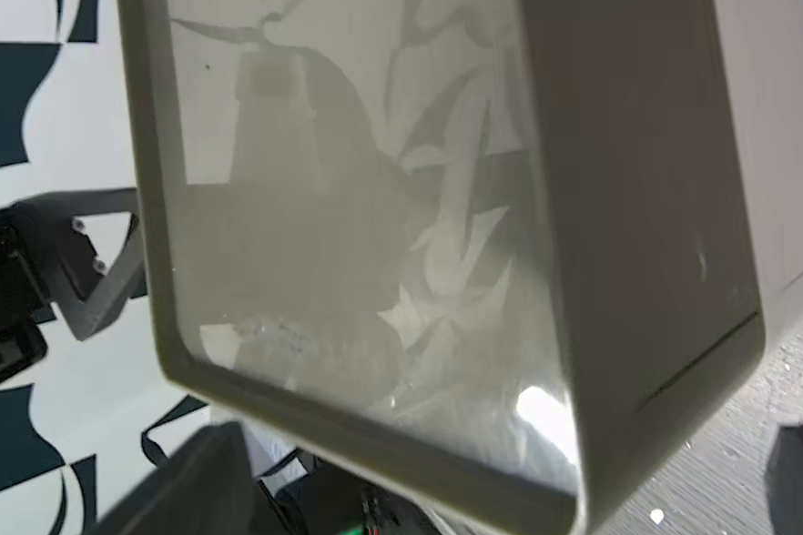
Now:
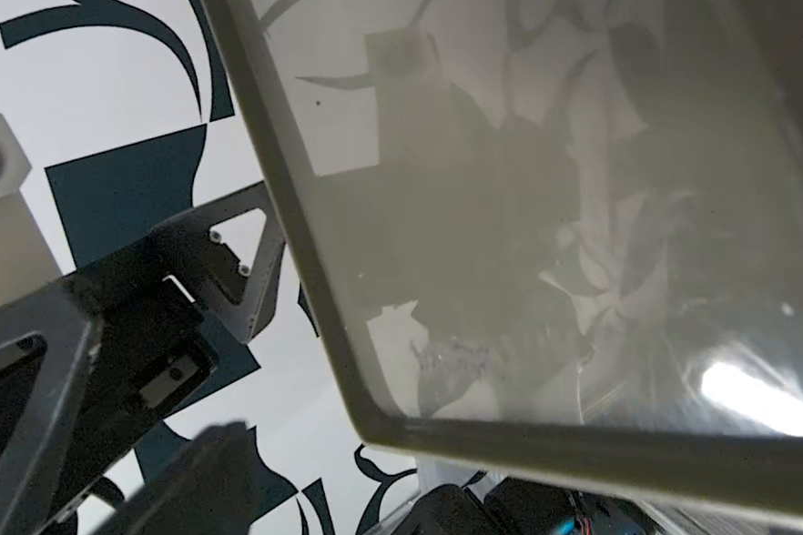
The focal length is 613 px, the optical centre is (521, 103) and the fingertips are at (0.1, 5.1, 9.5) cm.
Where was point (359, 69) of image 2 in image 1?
[248, 21]
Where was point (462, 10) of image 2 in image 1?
out of view
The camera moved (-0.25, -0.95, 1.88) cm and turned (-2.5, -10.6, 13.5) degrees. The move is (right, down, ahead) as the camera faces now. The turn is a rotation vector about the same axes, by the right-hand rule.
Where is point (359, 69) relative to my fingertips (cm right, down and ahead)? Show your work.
Match in image 1: (248, 21)
Lens distortion: small, but non-square pixels can throw off triangulation
Depth ≈ 15.8 cm
Right of the camera = (x − centre x) × depth / focal length = (359 − 521) × 15.8 / 613 = -4.2 cm
Down from the camera = (y − centre y) × depth / focal length = (69 − 103) × 15.8 / 613 = -0.9 cm
From the fingertips = (right, down, depth) − fingertips = (-4.2, -0.9, 15.8) − (0.1, 5.1, 9.5) = (-4.3, -6.0, 6.3) cm
Would closing now pinch that exact spot? no
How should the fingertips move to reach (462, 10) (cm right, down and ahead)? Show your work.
Match in image 1: out of view, so can't triangulate
Depth ≈ 12.0 cm
Right of the camera = (x − centre x) × depth / focal length = (462 − 521) × 12.0 / 613 = -1.2 cm
Down from the camera = (y − centre y) × depth / focal length = (10 − 103) × 12.0 / 613 = -1.8 cm
From the fingertips = (right, down, depth) − fingertips = (-1.2, -1.8, 12.0) − (0.1, 5.1, 9.5) = (-1.3, -6.9, 2.5) cm
Would closing now pinch that exact spot? no
